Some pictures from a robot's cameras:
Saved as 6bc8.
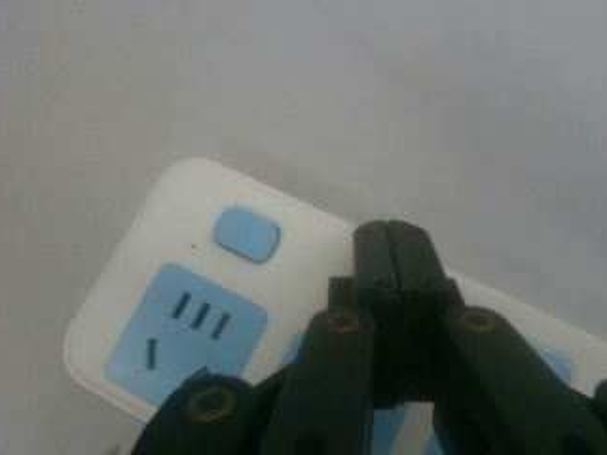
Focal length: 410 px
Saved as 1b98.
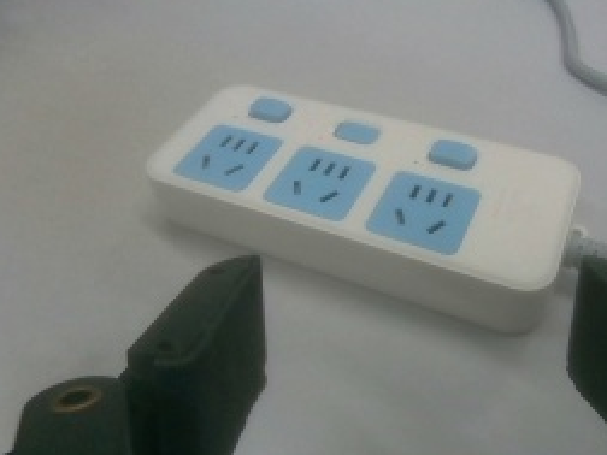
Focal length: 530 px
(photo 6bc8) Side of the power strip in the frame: left.
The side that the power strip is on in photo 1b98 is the right.
